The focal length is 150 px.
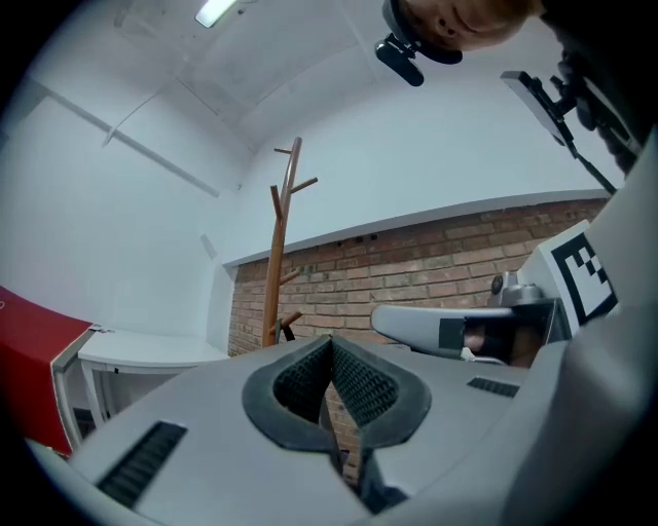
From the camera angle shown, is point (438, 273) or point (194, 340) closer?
point (438, 273)

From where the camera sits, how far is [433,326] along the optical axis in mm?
88

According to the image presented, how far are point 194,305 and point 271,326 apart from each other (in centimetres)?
117.7

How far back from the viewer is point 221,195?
1323mm

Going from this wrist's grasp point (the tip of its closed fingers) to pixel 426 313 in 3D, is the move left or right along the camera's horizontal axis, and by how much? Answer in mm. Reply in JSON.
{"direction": "right", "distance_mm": 58}

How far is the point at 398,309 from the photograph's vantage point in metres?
0.110

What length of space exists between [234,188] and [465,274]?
204.3 centimetres

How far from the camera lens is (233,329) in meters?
1.106

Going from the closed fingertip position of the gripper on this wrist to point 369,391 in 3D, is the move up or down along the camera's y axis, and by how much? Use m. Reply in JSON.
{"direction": "down", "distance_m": 0.017}

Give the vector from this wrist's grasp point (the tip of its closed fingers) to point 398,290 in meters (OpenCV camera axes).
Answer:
(0.287, 0.070, 0.521)

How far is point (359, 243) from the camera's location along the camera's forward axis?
0.786m

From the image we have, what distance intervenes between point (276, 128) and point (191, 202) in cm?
133.8

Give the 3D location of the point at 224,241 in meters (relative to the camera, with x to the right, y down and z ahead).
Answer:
(-1.000, -0.189, 1.304)

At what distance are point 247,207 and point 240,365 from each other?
1486mm

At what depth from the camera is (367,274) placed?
2.362 ft

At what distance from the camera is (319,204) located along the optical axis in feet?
2.661

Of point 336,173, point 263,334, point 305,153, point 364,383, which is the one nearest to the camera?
point 364,383

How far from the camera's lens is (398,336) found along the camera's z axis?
0.103 m

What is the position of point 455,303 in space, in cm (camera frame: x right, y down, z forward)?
(49.4, 16.5, 50.1)

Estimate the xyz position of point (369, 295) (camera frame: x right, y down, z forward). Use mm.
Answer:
(181, 154, 687)

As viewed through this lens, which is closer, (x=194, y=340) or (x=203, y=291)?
(x=194, y=340)

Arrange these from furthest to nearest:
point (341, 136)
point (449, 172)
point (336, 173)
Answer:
point (341, 136), point (336, 173), point (449, 172)

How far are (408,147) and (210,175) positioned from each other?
68.30 inches

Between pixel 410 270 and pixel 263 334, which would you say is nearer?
pixel 263 334

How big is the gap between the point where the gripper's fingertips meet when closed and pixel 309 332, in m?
0.751

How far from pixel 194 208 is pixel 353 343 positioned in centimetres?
167.8

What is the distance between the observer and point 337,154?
0.875 m
